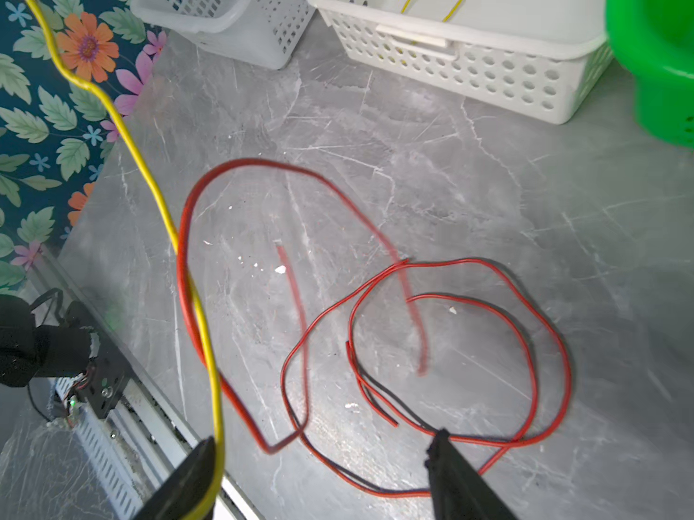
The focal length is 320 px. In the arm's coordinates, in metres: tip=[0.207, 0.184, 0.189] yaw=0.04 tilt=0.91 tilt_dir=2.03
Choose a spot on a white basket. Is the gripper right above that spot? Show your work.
White basket: pixel (524, 55)
Where the gripper would land: (425, 421)
Gap right in the picture ≈ 0.099 m
Gap up in the picture ≈ 0.212 m
Picture right, in the arm's axes = (cos(yaw), sin(yaw)) = (cos(0.04), sin(0.04)) = (0.999, 0.040)
Picture up, in the arm's axes = (-sin(yaw), cos(yaw)) = (-0.040, 0.999)
Move = gap right × picture right + gap up × picture up = 0.099 × (0.999, 0.040) + 0.212 × (-0.040, 0.999) = (0.090, 0.216) m
Target = tip + move = (0.207, 0.184) + (0.090, 0.216) = (0.297, 0.400) m
Distance to move = √(0.090² + 0.216²) = 0.234 m
Lined up (within 0.02 m)? 0.234 ≥ 0.02, so no
